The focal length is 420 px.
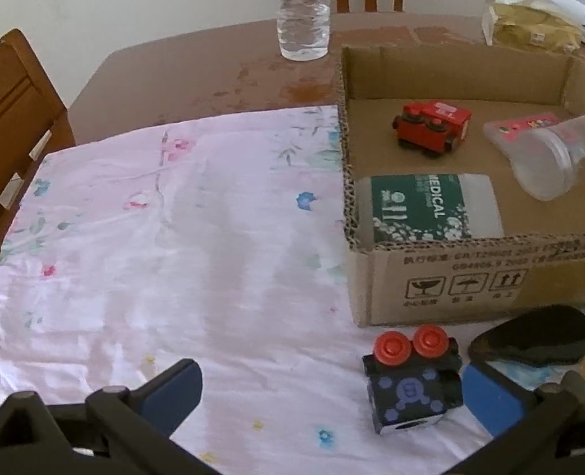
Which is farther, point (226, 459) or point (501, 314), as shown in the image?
point (501, 314)

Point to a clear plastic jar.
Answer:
[557,152]

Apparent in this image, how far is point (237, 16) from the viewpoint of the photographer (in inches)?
45.07

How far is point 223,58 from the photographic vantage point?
0.510 metres

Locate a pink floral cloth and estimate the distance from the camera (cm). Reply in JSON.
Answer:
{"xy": [158, 248], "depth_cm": 29.7}

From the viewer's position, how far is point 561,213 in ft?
0.861

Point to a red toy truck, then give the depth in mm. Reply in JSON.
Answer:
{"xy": [430, 123], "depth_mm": 297}

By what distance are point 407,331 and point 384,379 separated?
50 mm

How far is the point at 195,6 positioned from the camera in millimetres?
1110

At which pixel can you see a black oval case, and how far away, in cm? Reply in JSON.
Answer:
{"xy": [534, 337], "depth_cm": 20.9}

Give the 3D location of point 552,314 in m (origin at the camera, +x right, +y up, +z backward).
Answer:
(0.158, -0.045, -0.216)

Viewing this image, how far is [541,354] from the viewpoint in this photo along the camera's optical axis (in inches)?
7.96

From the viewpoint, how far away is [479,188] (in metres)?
0.227

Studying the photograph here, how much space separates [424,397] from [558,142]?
193 mm

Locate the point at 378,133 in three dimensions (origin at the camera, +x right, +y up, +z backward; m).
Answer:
(0.071, 0.088, -0.341)

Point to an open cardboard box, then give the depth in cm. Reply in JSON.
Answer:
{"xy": [523, 276], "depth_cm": 19.8}

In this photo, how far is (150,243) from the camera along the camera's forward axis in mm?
301

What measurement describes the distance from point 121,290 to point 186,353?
7.5 centimetres

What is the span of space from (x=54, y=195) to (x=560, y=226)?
0.437m

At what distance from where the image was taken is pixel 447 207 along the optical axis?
0.222 meters

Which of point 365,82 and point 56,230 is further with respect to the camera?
point 365,82

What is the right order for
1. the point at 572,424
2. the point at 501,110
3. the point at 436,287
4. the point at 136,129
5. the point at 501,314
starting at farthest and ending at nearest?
the point at 136,129 > the point at 501,110 > the point at 501,314 > the point at 436,287 > the point at 572,424

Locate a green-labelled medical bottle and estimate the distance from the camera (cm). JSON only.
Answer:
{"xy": [430, 212], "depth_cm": 22.2}
